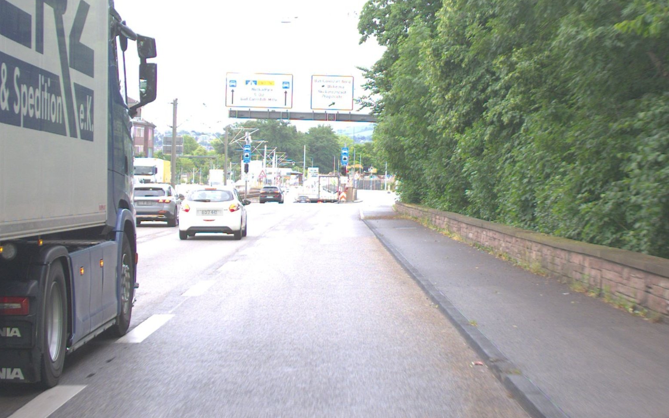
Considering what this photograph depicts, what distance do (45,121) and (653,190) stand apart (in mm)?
11928

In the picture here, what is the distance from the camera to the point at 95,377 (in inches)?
457

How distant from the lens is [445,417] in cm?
987

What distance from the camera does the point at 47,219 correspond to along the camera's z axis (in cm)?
991

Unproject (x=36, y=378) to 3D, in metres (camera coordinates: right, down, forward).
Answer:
(-1.98, 1.12, 9.88)

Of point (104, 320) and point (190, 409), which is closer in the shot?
point (190, 409)

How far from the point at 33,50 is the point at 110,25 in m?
4.11

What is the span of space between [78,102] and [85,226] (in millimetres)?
985

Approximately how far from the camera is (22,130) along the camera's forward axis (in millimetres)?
9165

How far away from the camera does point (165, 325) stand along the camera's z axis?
15.7 meters

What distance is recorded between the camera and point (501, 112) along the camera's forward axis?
3362cm

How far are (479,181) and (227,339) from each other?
35666 mm

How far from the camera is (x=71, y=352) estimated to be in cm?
1105

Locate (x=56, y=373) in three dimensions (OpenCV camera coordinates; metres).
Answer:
(-1.98, 1.16, 10.57)

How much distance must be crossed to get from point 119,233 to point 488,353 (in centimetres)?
353

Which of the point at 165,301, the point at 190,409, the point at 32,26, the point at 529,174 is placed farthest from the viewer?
the point at 529,174

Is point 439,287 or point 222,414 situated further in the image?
point 439,287

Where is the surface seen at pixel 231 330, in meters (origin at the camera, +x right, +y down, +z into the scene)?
(-1.06, 1.25, 15.33)

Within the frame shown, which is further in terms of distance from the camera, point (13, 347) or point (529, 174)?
point (529, 174)

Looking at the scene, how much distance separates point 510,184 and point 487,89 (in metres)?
2.49

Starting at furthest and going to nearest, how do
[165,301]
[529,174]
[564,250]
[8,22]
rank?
1. [529,174]
2. [564,250]
3. [165,301]
4. [8,22]

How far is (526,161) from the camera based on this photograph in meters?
33.5

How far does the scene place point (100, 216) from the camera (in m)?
12.1
